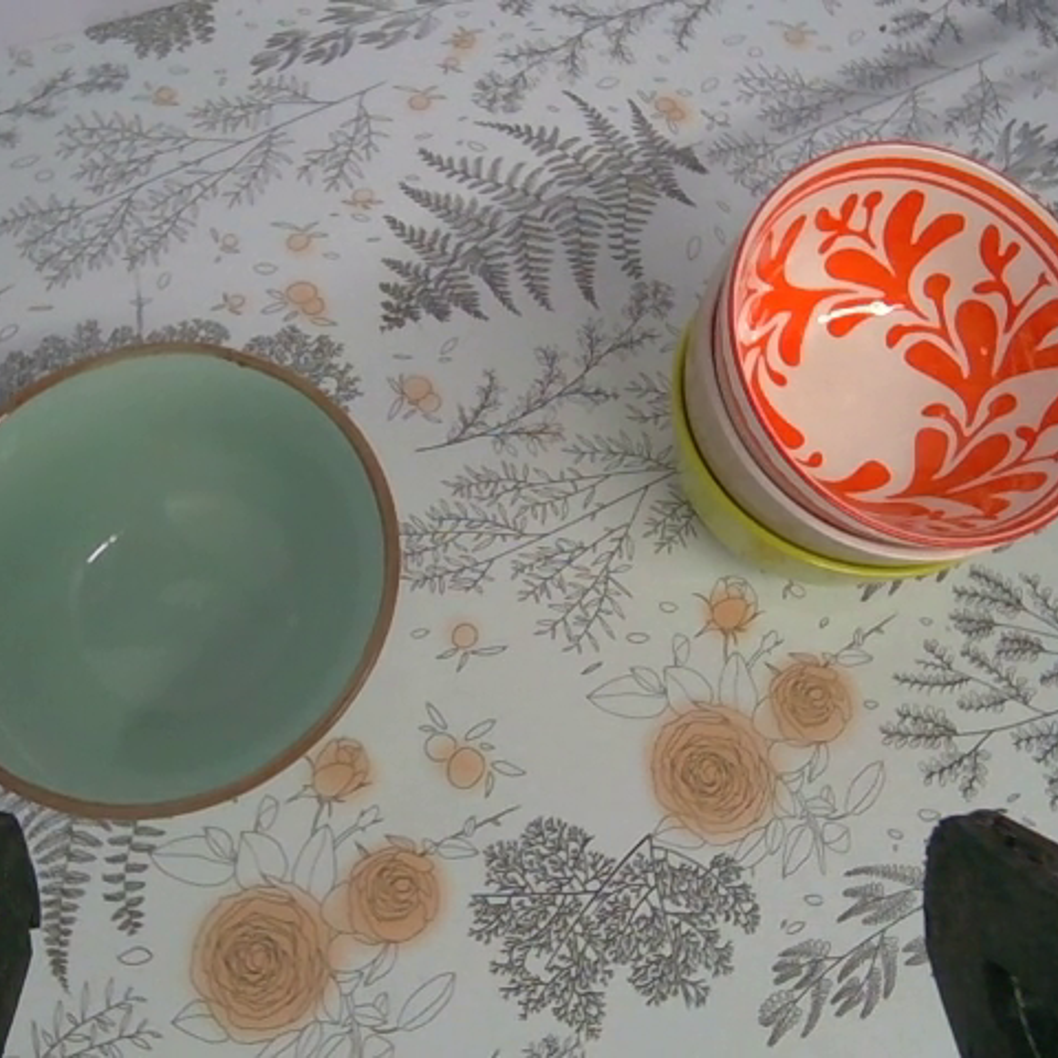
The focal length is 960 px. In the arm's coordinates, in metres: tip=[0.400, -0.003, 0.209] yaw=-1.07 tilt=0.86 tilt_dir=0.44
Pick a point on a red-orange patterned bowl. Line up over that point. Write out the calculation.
Red-orange patterned bowl: at (911, 342)
Spot straight below the gripper: (432, 928)
Gap right in the image: about 0.149 m
Gap up in the image: about 0.169 m
Image right, in the arm's axes = (cos(yaw), sin(yaw)) = (cos(-1.07), sin(-1.07)) = (0.480, -0.877)
Image up, in the arm's axes = (-sin(yaw), cos(yaw)) = (0.877, 0.480)
Move = gap right * image right + gap up * image up = 0.149 * (0.480, -0.877) + 0.169 * (0.877, 0.480) = (0.220, -0.050) m
New position = tip + move = (0.400, -0.003) + (0.220, -0.050) = (0.620, -0.053) m
Distance to move = sqrt(0.220^2 + (-0.050)^2) = 0.226 m
Already lined up (within 0.02 m)? 0.226 >= 0.02, so no
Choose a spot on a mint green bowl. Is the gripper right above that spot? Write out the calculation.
Mint green bowl: at (153, 578)
Spot straight below the gripper: (432, 928)
Gap right in the image: about -0.080 m
Gap up in the image: about 0.091 m
Image right, in the arm's axes = (cos(yaw), sin(yaw)) = (cos(-1.07), sin(-1.07)) = (0.480, -0.877)
Image up, in the arm's axes = (-sin(yaw), cos(yaw)) = (0.877, 0.480)
Move = gap right * image right + gap up * image up = -0.080 * (0.480, -0.877) + 0.091 * (0.877, 0.480) = (0.041, 0.114) m
New position = tip + move = (0.400, -0.003) + (0.041, 0.114) = (0.441, 0.111) m
Distance to move = sqrt(0.041^2 + 0.114^2) = 0.121 m
Lined up (within 0.02 m)? 0.121 >= 0.02, so no
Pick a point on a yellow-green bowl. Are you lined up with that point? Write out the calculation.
Yellow-green bowl: at (743, 530)
Spot straight below the gripper: (432, 928)
Gap right in the image: about 0.091 m
Gap up in the image: about 0.108 m
Image right, in the arm's axes = (cos(yaw), sin(yaw)) = (cos(-1.07), sin(-1.07)) = (0.480, -0.877)
Image up, in the arm's axes = (-sin(yaw), cos(yaw)) = (0.877, 0.480)
Move = gap right * image right + gap up * image up = 0.091 * (0.480, -0.877) + 0.108 * (0.877, 0.480) = (0.138, -0.028) m
New position = tip + move = (0.400, -0.003) + (0.138, -0.028) = (0.538, -0.031) m
Distance to move = sqrt(0.138^2 + (-0.028)^2) = 0.141 m
Lined up (within 0.02 m)? 0.141 >= 0.02, so no
